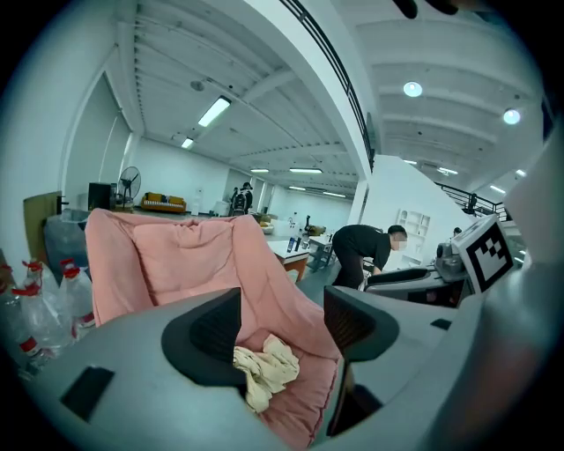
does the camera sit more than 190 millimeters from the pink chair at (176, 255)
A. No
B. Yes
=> B.
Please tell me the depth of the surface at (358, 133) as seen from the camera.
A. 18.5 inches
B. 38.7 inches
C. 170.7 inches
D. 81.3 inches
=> D.
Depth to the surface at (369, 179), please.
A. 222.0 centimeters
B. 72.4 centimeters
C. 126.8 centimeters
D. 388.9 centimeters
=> D.
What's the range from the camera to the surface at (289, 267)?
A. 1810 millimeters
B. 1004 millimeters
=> A.
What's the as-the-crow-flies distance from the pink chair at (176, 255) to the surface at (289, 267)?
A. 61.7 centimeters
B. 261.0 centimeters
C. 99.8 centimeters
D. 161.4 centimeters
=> D.
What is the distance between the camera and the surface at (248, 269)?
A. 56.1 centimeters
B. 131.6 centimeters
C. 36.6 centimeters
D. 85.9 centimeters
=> A.
